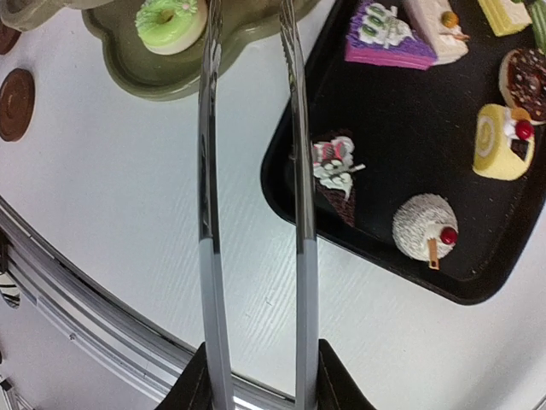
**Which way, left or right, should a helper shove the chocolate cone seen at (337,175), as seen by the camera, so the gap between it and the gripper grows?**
right

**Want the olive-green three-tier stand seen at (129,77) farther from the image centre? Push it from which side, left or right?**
right

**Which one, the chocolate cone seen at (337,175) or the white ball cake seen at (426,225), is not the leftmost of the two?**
the white ball cake

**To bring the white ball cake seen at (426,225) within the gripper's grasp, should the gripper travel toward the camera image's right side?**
yes

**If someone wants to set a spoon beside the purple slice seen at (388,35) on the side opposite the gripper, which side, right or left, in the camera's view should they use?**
right

